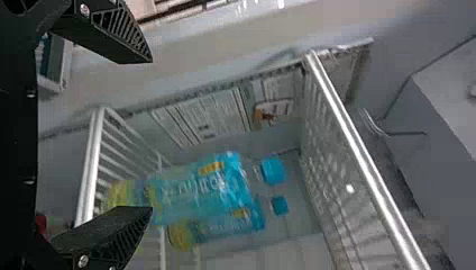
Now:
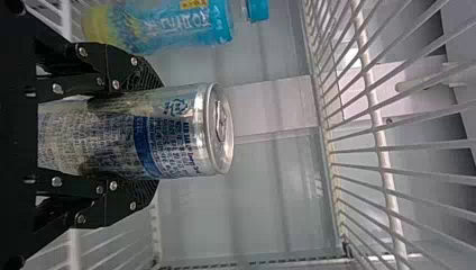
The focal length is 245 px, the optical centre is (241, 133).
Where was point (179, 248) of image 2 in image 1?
out of view
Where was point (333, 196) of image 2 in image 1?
out of view
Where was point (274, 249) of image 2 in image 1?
out of view
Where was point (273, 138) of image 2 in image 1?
out of view
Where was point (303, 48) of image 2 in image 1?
[312, 208]
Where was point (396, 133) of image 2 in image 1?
out of view
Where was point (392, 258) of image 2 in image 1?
out of view
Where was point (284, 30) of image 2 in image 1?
[295, 195]
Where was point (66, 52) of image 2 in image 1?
on the gripper
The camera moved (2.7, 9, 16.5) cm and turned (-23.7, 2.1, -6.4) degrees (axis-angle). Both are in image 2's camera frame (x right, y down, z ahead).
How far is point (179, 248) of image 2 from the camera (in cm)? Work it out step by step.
Match in image 1: out of view, so can't triangulate
Depth ~ 39.3 cm
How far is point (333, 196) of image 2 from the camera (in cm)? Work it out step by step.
Match in image 1: out of view, so can't triangulate
Depth ~ 35.0 cm
